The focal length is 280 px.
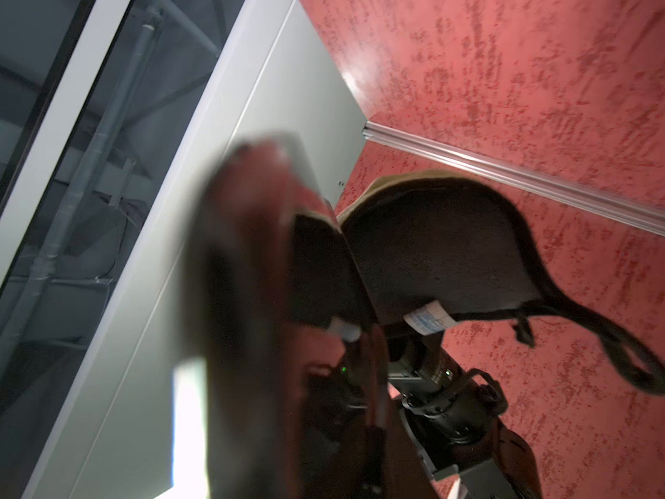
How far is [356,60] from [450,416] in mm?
575

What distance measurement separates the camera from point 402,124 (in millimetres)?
699

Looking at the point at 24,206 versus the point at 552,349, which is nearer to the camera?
the point at 552,349

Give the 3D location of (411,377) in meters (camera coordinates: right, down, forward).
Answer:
(0.065, 0.097, 0.225)

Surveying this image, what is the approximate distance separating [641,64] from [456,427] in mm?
411

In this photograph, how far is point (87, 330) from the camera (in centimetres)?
183.6

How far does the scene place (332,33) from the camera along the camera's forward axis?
0.506m

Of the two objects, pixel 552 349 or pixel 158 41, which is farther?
pixel 158 41

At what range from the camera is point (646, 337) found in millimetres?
488

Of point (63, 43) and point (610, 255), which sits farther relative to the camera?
point (63, 43)

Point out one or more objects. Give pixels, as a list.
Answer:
- shadowed towel (438, 258)

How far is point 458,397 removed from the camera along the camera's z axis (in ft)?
0.806

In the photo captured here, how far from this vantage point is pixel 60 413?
5.419 feet

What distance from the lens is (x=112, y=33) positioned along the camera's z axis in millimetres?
1129

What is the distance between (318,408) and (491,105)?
553 millimetres

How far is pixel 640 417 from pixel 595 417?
66 mm

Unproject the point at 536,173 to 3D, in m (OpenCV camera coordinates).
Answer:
(0.449, -0.156, 0.586)

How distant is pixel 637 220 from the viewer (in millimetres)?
505
